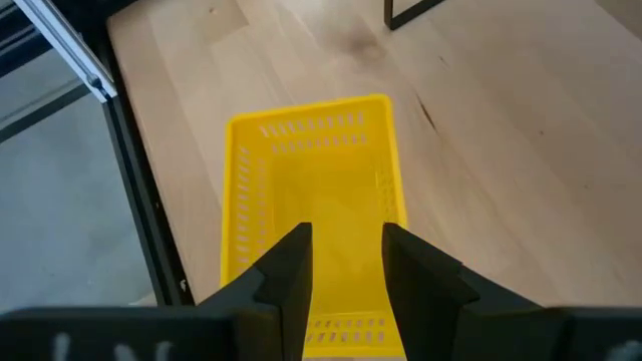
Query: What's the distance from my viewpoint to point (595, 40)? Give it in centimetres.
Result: The distance from the camera to point (595, 40) is 24.3 cm.
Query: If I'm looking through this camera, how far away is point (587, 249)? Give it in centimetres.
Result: Point (587, 249) is at a depth of 20.7 cm.
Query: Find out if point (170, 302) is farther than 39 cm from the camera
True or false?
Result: False.
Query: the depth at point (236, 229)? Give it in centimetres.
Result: In camera coordinates, point (236, 229) has a depth of 21.7 cm.
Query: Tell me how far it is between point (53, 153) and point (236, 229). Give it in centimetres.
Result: Straight-line distance, point (53, 153) to point (236, 229): 117.5 cm.
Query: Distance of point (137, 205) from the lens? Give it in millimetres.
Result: In this image, the depth of point (137, 205) is roughly 292 mm.
